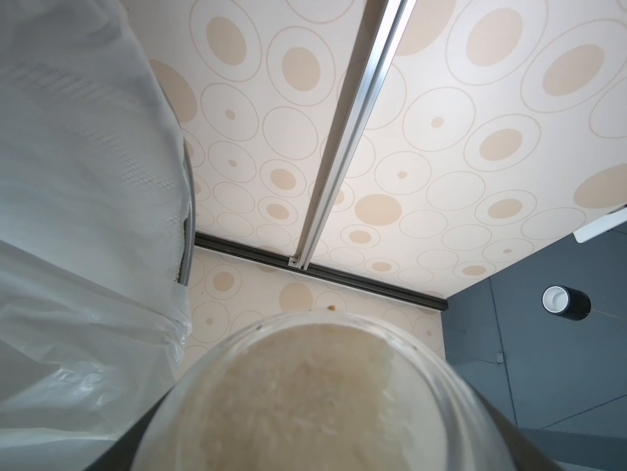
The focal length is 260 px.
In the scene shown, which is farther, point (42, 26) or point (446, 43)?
point (446, 43)

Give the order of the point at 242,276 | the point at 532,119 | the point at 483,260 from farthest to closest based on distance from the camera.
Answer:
the point at 242,276, the point at 483,260, the point at 532,119

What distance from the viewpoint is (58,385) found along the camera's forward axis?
169 mm

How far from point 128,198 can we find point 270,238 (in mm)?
598

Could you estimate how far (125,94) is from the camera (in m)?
0.12

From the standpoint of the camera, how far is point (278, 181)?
0.59 m

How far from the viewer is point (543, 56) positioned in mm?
321

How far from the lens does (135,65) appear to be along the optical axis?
10.3cm

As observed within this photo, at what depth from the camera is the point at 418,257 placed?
0.72m

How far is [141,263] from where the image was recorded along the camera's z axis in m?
0.20

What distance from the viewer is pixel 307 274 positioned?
844 millimetres

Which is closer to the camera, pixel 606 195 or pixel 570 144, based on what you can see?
pixel 570 144

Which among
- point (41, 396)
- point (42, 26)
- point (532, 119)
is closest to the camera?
point (42, 26)

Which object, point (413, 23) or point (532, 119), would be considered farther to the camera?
point (532, 119)

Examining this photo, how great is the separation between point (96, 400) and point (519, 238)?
0.75 metres

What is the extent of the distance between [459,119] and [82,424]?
0.52m

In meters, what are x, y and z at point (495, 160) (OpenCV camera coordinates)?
(0.317, -0.121, 0.447)

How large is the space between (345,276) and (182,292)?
676mm

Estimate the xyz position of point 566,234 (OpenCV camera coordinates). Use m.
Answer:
(0.547, -0.003, 0.553)

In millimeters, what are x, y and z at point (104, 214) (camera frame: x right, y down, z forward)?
(-144, -14, 184)

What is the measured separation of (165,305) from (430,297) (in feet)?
2.83

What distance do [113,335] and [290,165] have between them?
41.8cm

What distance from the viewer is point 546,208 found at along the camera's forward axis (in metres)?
0.51
